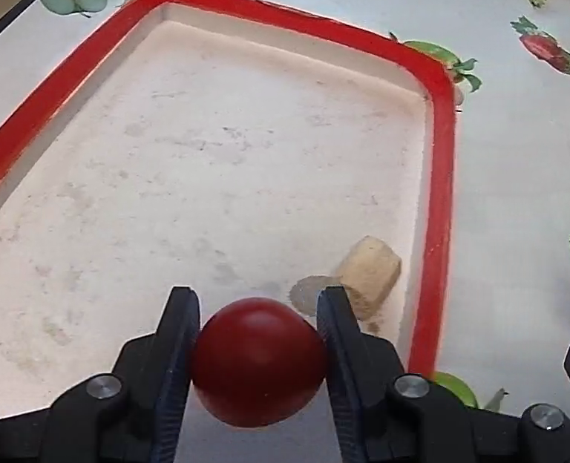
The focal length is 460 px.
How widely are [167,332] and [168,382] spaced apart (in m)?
0.016

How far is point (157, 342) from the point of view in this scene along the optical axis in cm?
9.5

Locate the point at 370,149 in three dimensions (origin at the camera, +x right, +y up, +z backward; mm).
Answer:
(48, 45, -248)

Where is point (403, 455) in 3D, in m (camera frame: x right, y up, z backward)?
(0.020, -0.038, -0.070)

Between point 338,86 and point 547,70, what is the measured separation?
0.724 feet

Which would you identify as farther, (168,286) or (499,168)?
(499,168)

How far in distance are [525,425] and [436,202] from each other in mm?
155

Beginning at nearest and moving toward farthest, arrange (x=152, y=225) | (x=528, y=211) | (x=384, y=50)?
(x=152, y=225) → (x=528, y=211) → (x=384, y=50)

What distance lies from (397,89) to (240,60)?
104 mm

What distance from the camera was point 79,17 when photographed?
0.271 meters

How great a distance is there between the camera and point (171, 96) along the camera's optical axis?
24.6 centimetres

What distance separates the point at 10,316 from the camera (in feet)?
0.539

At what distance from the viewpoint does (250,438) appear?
0.523 feet

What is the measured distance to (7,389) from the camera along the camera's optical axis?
148 mm

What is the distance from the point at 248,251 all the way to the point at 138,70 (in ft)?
0.454

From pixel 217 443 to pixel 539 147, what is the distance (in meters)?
0.274

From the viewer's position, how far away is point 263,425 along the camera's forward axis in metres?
0.107

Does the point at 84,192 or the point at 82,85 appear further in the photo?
the point at 82,85

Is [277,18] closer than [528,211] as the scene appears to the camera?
No

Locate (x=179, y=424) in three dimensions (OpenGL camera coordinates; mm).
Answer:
(-21, -40, -87)

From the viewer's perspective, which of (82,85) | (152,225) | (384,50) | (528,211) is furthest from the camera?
(384,50)

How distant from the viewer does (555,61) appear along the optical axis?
357mm

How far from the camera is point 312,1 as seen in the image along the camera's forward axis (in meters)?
0.334
